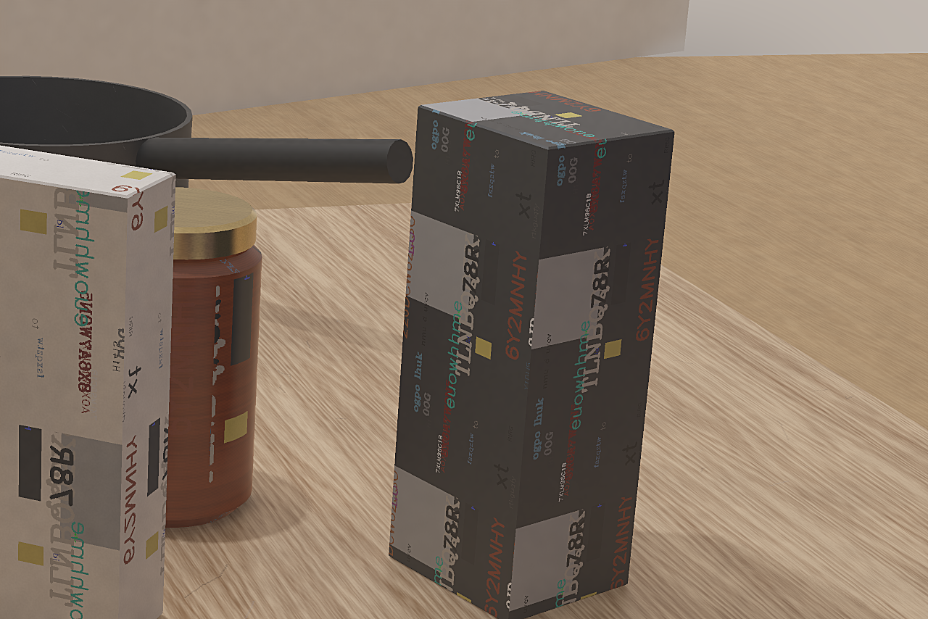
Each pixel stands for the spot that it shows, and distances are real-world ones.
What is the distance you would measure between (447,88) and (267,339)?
4435mm

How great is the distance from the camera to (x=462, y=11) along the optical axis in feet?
18.29

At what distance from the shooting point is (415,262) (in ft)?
2.75

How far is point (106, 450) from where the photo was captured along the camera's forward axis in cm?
75.8

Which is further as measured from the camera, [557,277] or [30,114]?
[30,114]

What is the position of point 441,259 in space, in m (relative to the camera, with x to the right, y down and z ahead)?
(-0.009, -0.019, 0.825)

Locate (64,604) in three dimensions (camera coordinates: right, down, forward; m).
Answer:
(-0.147, 0.109, 0.783)

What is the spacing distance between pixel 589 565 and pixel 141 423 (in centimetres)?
19.7

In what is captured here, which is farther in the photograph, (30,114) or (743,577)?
(30,114)

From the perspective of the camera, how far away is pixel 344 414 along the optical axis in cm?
103.2

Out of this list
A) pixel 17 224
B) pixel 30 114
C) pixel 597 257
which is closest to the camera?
pixel 17 224

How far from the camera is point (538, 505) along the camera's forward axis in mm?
820

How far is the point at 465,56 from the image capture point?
5627mm

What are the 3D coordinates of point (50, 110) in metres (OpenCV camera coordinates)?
(-0.247, -0.119, 1.269)

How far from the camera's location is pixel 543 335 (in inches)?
31.30

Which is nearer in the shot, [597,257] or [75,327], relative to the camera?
[75,327]

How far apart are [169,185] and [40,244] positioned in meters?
0.05

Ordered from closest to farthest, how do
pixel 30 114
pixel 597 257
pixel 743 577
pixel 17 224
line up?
pixel 17 224
pixel 597 257
pixel 743 577
pixel 30 114

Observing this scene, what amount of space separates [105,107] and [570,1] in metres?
4.68

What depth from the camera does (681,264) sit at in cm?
413.4

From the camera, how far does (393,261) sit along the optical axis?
1.28m

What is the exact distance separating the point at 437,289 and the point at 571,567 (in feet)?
0.41

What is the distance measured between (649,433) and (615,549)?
0.18 meters
